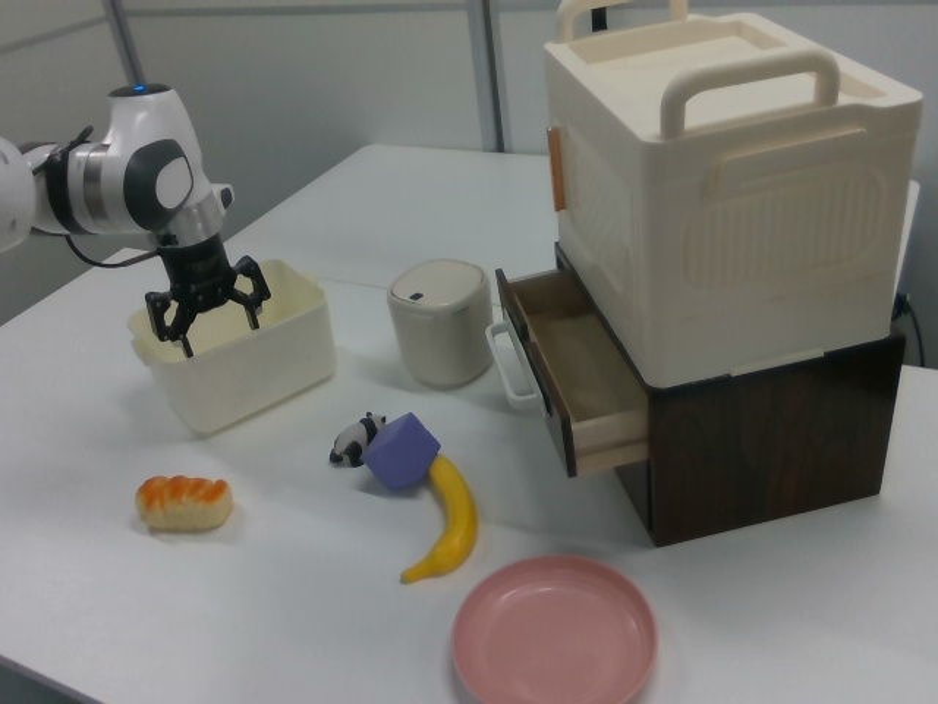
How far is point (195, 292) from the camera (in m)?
1.12
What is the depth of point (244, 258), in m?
1.15
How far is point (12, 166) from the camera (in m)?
0.72
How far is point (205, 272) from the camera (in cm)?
108.4
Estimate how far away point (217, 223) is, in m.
1.07
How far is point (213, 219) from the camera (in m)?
1.06
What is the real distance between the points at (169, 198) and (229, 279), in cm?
20.1
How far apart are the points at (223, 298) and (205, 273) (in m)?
0.07
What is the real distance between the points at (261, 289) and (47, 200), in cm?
30.4
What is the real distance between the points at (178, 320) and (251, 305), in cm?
9.4
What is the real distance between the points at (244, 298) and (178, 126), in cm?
24.9
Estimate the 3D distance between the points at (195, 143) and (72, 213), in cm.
16.5
